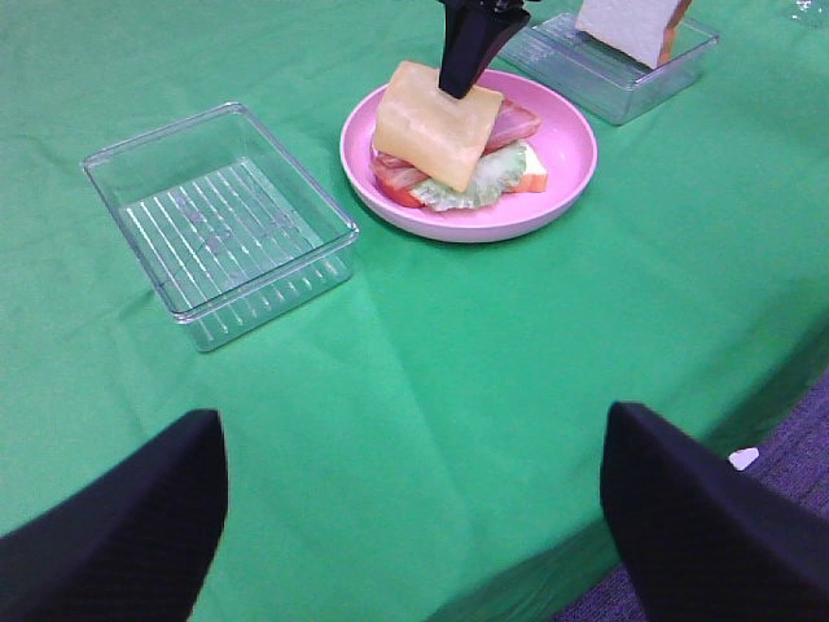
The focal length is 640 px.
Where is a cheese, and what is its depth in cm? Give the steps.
Pixel: (435, 130)
Opposite edges: (382, 98), (485, 144)
Span in the image = sqrt((485 - 382)^2 + (144 - 98)^2) = 113 px
Physical span ≈ 8.5 cm
Depth = focal length * physical span / span in the image = 640 * 8.5 / 113 = 48.1 cm
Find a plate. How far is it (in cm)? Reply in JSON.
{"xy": [562, 141], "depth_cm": 55.2}
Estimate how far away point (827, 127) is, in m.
0.59
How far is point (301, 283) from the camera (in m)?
0.44
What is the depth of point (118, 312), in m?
0.45
